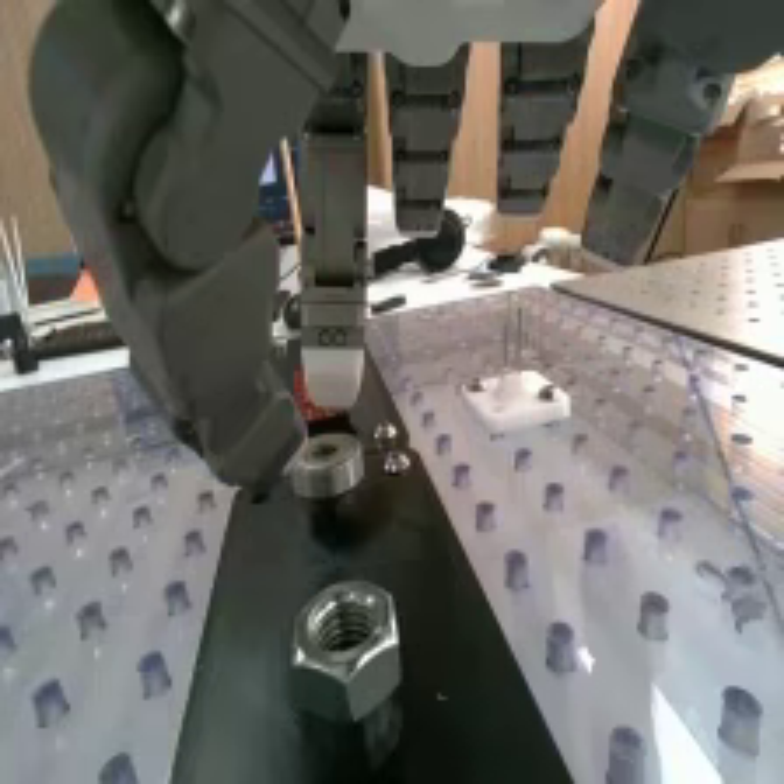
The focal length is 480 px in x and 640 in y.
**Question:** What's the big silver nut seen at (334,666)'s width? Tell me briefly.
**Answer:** About 1.8 cm.

